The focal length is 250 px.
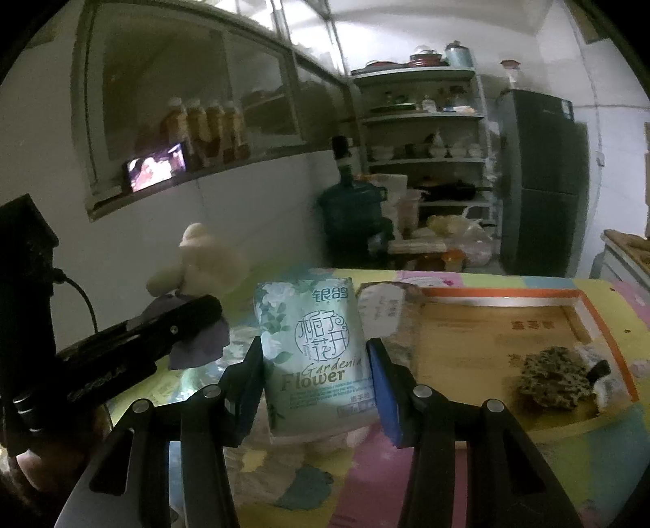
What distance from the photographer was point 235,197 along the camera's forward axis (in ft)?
1.917

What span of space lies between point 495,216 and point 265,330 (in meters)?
2.193

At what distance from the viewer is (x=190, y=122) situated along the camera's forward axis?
408 mm

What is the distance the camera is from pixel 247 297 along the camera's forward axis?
489mm

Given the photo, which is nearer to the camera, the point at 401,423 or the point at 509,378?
the point at 401,423

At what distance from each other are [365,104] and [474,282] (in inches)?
79.60

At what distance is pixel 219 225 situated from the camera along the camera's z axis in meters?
0.540

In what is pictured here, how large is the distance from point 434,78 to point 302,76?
3.772ft

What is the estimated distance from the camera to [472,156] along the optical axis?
143.1 centimetres

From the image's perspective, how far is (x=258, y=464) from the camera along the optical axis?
0.590 feet

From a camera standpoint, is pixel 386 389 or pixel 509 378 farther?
pixel 509 378

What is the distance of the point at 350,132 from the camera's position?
1.690m

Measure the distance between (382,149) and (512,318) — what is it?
5.778 ft

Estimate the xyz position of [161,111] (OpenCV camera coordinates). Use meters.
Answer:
(-0.347, -0.366, 0.376)

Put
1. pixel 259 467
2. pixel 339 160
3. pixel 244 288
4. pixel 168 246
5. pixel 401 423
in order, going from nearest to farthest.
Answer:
pixel 401 423
pixel 259 467
pixel 168 246
pixel 244 288
pixel 339 160

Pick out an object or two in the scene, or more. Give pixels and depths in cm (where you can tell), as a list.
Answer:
- pale green tissue pack (315, 349): 10.1 cm
- dark mottled sponge (554, 379)
- wooden tray (466, 325): 29.2 cm

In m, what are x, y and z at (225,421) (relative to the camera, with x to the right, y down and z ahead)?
(-0.030, 0.046, 0.066)

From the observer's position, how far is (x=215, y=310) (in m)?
0.149
